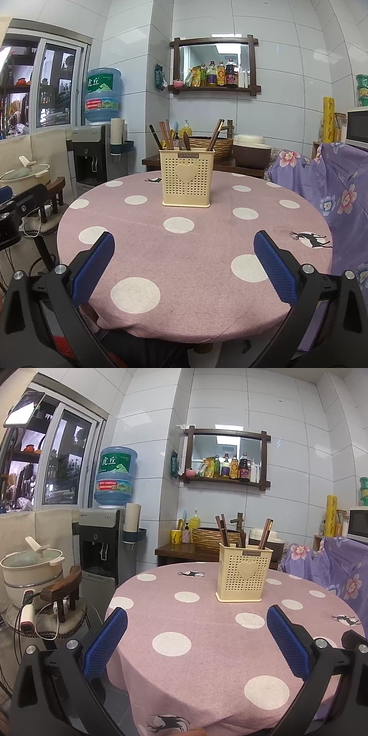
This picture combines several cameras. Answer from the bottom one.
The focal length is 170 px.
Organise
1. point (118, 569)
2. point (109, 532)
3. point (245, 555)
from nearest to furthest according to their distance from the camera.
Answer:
1. point (245, 555)
2. point (109, 532)
3. point (118, 569)

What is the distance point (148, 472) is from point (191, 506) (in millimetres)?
520

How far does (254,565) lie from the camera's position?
1.428 feet

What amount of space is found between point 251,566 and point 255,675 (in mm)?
289

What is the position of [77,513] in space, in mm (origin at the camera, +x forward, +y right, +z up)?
(966, -700, 256)

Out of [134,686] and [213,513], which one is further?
[213,513]

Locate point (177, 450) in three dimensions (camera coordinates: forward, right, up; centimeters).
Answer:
(127.6, -6.7, 85.1)

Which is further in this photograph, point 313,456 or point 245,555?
point 313,456

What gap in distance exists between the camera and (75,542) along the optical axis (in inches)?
39.24

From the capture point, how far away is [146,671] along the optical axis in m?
0.213

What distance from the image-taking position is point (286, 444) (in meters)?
1.168

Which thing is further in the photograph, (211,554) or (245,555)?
(211,554)

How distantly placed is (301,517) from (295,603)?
3.895 ft

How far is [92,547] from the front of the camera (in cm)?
102.3

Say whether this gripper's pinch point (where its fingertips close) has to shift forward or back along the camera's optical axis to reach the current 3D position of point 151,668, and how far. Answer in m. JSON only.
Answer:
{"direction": "forward", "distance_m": 0.091}

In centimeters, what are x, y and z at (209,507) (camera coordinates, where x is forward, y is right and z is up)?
(145.7, 21.3, 38.6)

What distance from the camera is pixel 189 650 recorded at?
0.886ft

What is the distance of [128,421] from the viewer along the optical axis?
3.528 feet

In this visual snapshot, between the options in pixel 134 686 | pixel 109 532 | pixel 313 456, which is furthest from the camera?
pixel 313 456

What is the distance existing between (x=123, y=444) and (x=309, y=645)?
1485 millimetres

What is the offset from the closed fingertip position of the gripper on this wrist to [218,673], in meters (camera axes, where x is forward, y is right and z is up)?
(0.086, 0.041, -0.147)

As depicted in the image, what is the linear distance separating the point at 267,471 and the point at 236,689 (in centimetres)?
156.1

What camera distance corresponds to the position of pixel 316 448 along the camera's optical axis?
108.4 centimetres

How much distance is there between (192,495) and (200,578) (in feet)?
3.350

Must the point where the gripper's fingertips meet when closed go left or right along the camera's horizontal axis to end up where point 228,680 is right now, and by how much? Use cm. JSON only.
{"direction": "right", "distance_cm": 5.4}

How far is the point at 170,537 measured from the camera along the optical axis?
4.635 feet

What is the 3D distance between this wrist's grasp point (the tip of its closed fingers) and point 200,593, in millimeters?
390
